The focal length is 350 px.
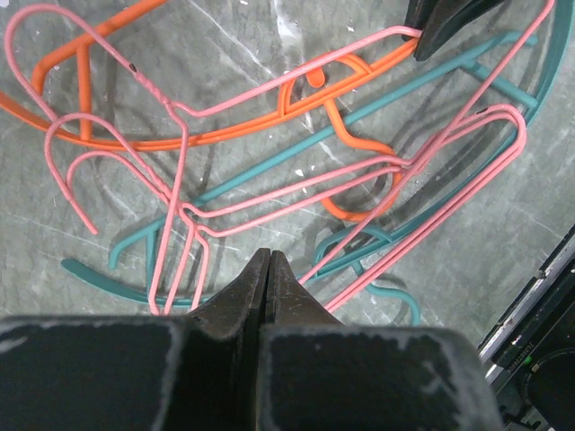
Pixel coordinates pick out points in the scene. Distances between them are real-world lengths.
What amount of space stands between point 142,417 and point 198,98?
0.767ft

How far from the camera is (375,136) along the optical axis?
0.25 meters

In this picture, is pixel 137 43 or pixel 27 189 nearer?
pixel 137 43

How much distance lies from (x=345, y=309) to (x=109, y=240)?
0.20m

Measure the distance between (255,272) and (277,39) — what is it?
174 millimetres

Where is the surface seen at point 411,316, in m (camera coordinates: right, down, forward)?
(0.102, 0.080, 0.285)

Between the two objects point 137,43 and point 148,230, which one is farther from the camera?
point 148,230

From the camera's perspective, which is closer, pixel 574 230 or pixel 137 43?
pixel 137 43

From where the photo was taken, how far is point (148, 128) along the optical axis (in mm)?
246

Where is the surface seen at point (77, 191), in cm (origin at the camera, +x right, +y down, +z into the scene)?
(-15.5, -1.9, 25.9)

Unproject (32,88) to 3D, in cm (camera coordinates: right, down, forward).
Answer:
(-16.4, -8.4, 22.5)

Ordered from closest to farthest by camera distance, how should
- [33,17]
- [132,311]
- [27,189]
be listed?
[33,17] → [27,189] → [132,311]

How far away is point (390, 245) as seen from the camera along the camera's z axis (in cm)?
25.6

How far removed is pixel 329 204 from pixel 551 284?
0.681 feet

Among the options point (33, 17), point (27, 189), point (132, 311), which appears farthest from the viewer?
point (132, 311)

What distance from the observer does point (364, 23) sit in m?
0.23

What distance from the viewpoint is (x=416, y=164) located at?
23.0 centimetres

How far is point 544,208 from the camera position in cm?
26.9

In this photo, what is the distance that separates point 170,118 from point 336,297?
17.8 centimetres

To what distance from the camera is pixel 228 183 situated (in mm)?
255

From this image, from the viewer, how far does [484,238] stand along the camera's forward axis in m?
0.28

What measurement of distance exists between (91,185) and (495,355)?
0.37 metres

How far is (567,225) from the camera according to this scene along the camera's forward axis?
0.896 ft
